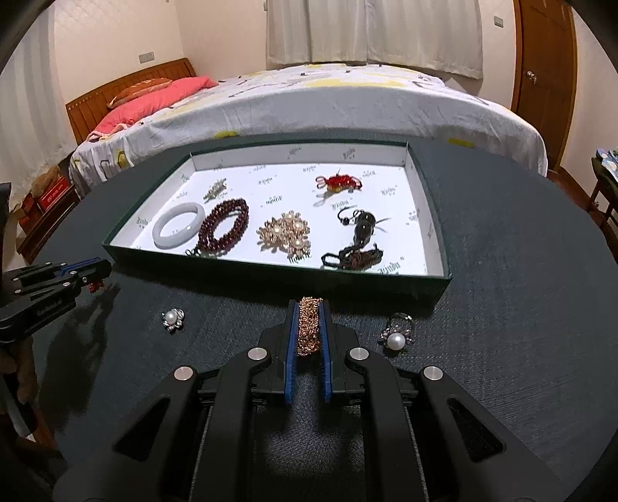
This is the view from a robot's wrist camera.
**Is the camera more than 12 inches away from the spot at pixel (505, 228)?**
no

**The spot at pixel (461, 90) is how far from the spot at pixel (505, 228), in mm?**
1881 millimeters

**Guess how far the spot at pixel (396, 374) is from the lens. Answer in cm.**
6.5 centimeters

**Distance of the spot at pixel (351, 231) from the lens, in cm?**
20.9 centimeters

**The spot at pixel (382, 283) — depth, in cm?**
13.6 centimeters

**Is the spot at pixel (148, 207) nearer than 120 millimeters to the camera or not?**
no

